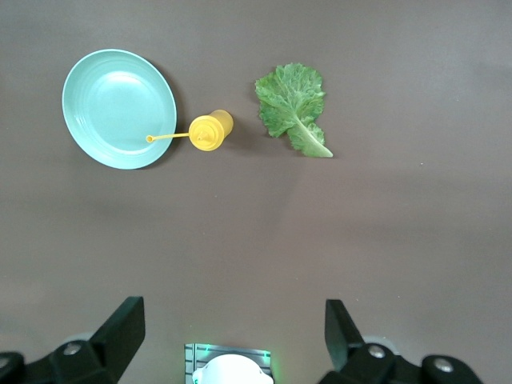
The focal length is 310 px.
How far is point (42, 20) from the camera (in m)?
0.510
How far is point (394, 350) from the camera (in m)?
0.682
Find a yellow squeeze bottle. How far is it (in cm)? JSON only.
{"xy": [210, 130], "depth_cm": 40.4}
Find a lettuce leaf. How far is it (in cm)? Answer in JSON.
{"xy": [292, 105], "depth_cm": 51.2}
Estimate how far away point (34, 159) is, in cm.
58.6
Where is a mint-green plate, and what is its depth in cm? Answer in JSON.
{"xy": [116, 108], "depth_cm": 54.3}
